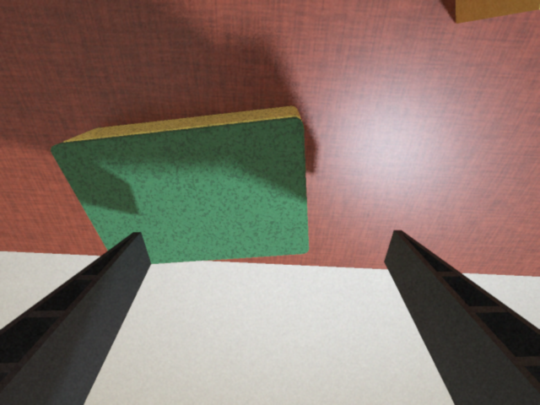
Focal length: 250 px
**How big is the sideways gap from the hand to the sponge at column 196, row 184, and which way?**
Estimate: 3.4 cm to the left.

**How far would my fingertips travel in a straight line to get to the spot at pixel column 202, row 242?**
4.7 cm, roughly.

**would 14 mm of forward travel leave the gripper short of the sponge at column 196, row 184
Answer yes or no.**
yes

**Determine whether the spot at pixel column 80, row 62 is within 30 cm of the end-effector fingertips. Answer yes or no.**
yes

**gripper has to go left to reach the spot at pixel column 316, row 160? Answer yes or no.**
no

